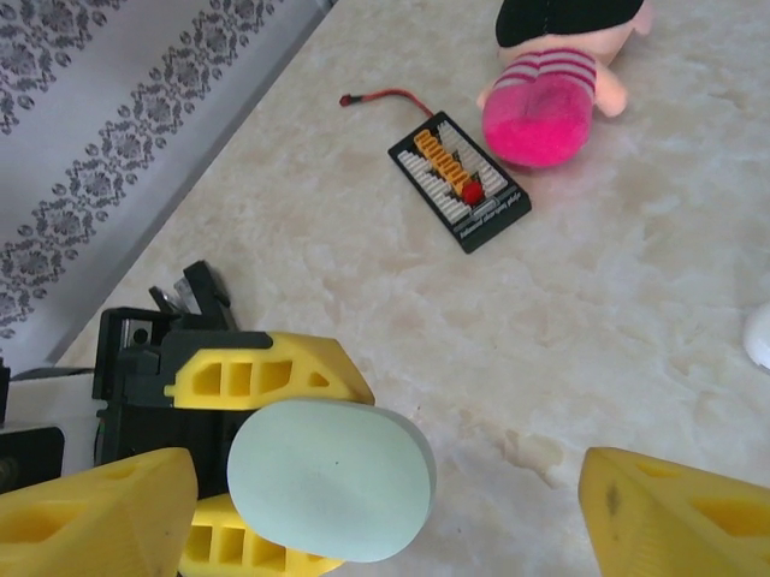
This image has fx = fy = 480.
### Along the viewing direction, how far away is the white rounded scrap at (759, 338)? Answer in cm. Answer in a sentence.
In camera coordinates, the white rounded scrap at (759, 338) has a depth of 27.3cm.

### Along the tool's pointing axis, how far past the tip is the charging case at (331, 481)? Answer in cm. Answer in a sentence.
The fingertips would come level with the charging case at (331, 481) after a forward move of 2.4cm.

### How far must the arm move sideways so the gripper is aligned with the white rounded scrap at (759, 338)? Answer in cm. Answer in a sentence.
Centering the tool tip on the white rounded scrap at (759, 338) calls for a sideways translation of 21.9cm to the right.

### In the gripper frame, what is the left/right and up/down move toward the charging case at (331, 481)? Answer in cm. Answer in a sentence.
In the plane at right angles to the fingers, the tool must move to align with the charging case at (331, 481) by 1.5cm to the left and 2.8cm down.

